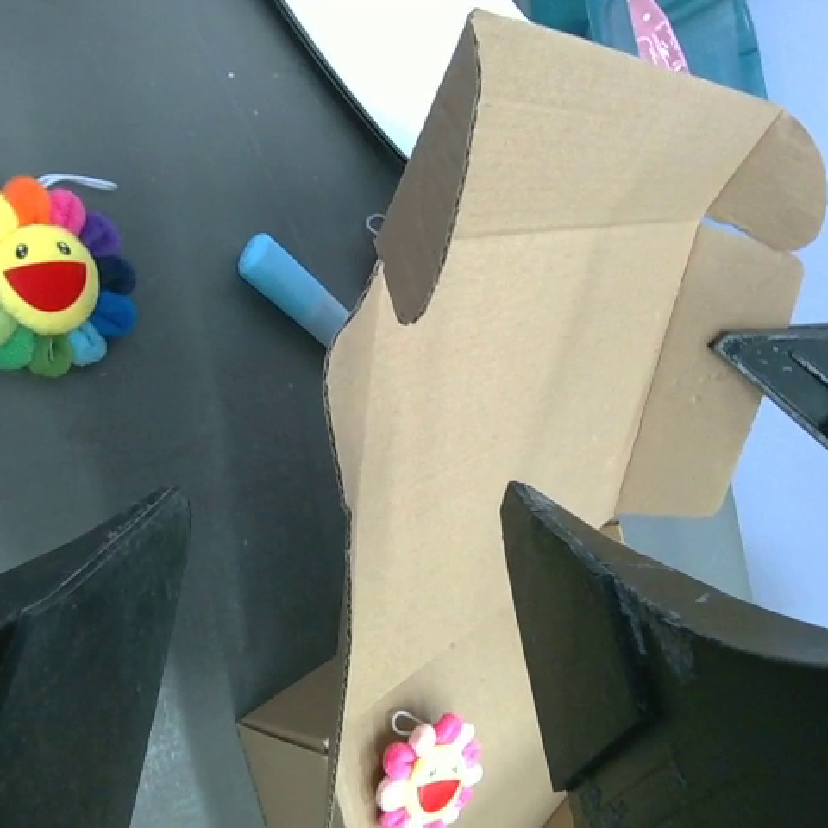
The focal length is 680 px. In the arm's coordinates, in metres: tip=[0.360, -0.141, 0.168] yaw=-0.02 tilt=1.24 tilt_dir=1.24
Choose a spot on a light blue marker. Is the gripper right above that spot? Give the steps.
Light blue marker: pixel (269, 268)
Going straight down, the gripper lands at: (84, 535)
Gap right in the picture: about 0.066 m
Gap up in the picture: about 0.126 m
Picture right, in the arm's axes = (cos(yaw), sin(yaw)) = (cos(-0.02), sin(-0.02)) = (1.000, -0.020)
Picture up, in the arm's axes = (-sin(yaw), cos(yaw)) = (0.020, 1.000)
Move = gap right * picture right + gap up * picture up = 0.066 * (1.000, -0.020) + 0.126 * (0.020, 1.000) = (0.069, 0.125) m
Goal = tip + move = (0.360, -0.141) + (0.069, 0.125) = (0.429, -0.016) m
Length of the move = sqrt(0.069^2 + 0.125^2) = 0.143 m
Lined up (within 0.02 m)? 0.143 >= 0.02, so no
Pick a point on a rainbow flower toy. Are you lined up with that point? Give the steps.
Rainbow flower toy: pixel (37, 285)
Going straight down, the gripper lands at: (84, 535)
Gap right in the picture: about -0.035 m
Gap up in the picture: about 0.085 m
Picture right, in the arm's axes = (cos(yaw), sin(yaw)) = (cos(-0.02), sin(-0.02)) = (1.000, -0.020)
Picture up, in the arm's axes = (-sin(yaw), cos(yaw)) = (0.020, 1.000)
Move = gap right * picture right + gap up * picture up = -0.035 * (1.000, -0.020) + 0.085 * (0.020, 1.000) = (-0.033, 0.086) m
Goal = tip + move = (0.360, -0.141) + (-0.033, 0.086) = (0.327, -0.055) m
Length of the move = sqrt((-0.033)^2 + 0.086^2) = 0.092 m
Lined up (within 0.02 m)? 0.092 >= 0.02, so no
